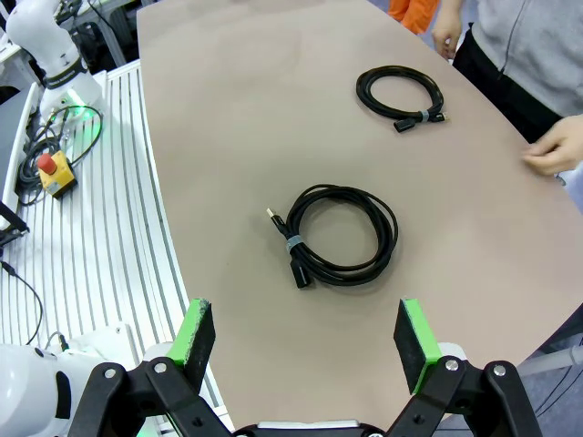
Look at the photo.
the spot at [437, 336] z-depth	33 cm
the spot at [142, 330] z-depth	49 cm
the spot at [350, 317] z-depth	35 cm
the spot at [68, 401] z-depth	28 cm
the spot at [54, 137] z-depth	70 cm
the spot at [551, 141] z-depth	39 cm
